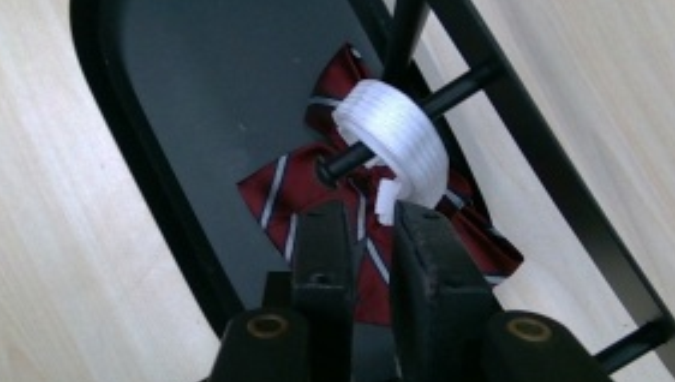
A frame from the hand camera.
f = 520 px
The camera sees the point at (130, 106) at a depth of 292 mm.
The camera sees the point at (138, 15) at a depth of 292 mm.
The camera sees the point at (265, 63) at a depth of 289 mm.
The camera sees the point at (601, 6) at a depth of 289 mm.
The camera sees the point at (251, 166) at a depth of 289 mm.
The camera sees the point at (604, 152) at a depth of 288 mm.
